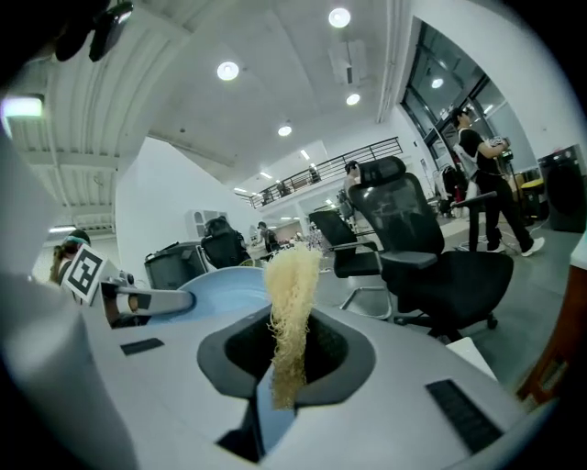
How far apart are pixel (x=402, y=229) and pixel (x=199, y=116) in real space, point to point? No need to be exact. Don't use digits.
six hundred forty-six centimetres
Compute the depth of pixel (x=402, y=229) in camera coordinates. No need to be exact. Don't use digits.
sixty-four centimetres
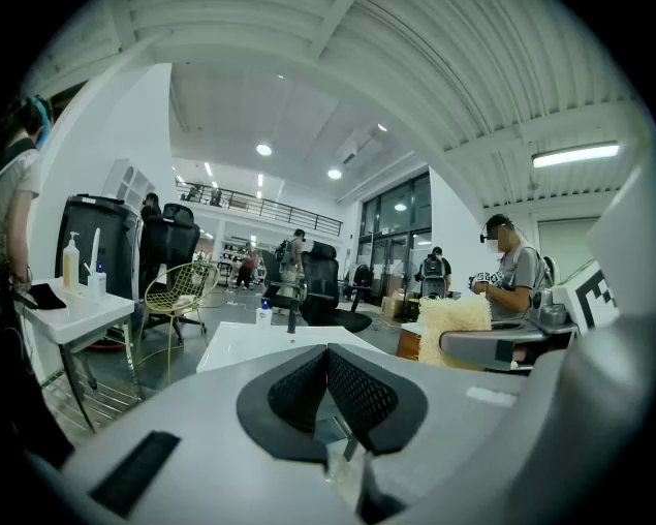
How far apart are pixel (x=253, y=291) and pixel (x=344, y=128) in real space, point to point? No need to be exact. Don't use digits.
six hundred one centimetres
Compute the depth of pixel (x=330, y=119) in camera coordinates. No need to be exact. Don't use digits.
four hundred nine centimetres
